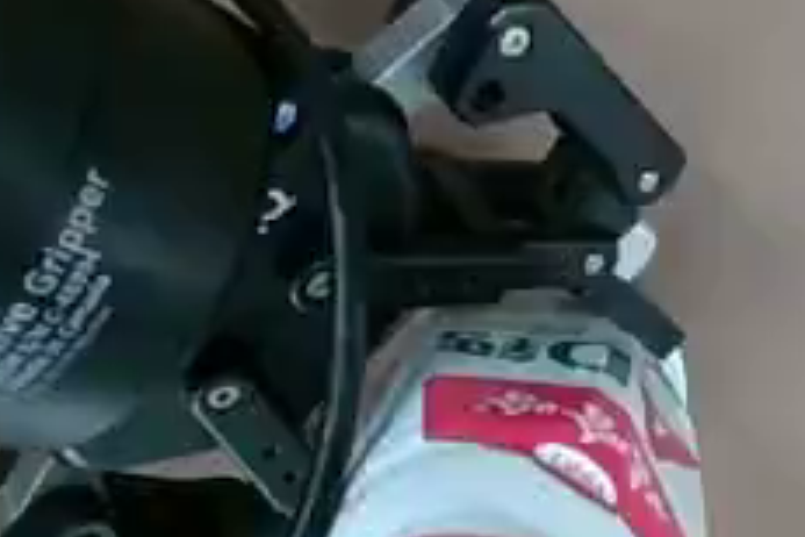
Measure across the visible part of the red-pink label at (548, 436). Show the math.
Physical size ≈ 4.0 cm
Endpoints: (458, 377), (677, 520)
Apparent size = sqrt((677 - 458)^2 + (520 - 377)^2) = 262 px
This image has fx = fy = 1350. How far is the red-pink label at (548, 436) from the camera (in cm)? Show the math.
Distance = focal length * physical size / apparent size = 1350 * 4.0 / 262 = 20.6 cm
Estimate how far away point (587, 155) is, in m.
0.239
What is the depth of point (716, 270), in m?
0.335
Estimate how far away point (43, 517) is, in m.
0.232
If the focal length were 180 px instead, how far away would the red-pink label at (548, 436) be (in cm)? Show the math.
Distance = focal length * physical size / apparent size = 180 * 4.0 / 262 = 2.7 cm
